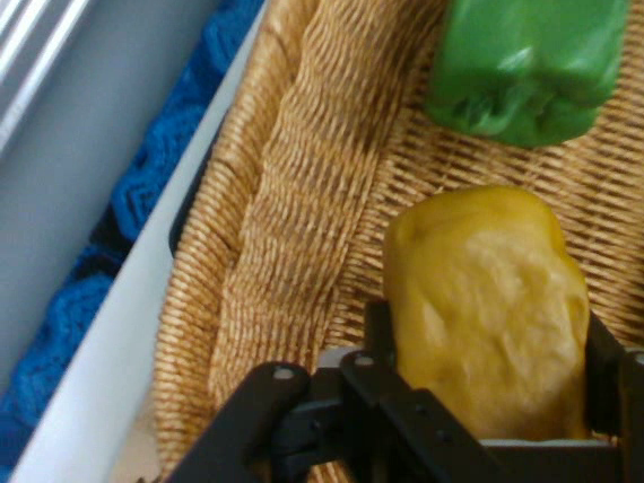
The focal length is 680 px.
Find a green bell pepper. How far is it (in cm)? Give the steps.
Position in the image: (525, 66)
Edges: (445, 19), (620, 54)
Span in the image = sqrt((620 - 445)**2 + (54 - 19)**2) = 178 px
True span ~ 6.0 cm
Distance from the camera = focal length * true span / span in the image = 680 * 6.0 / 178 = 22.9 cm
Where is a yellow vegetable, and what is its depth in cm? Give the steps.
Position in the image: (486, 290)
Edges: (392, 313), (588, 313)
Span in the image = 588 - 392 = 196 px
True span ~ 4.4 cm
Distance from the camera = focal length * true span / span in the image = 680 * 4.4 / 196 = 15.3 cm
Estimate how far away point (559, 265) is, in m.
0.156
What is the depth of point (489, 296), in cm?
15.3
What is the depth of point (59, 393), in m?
0.293
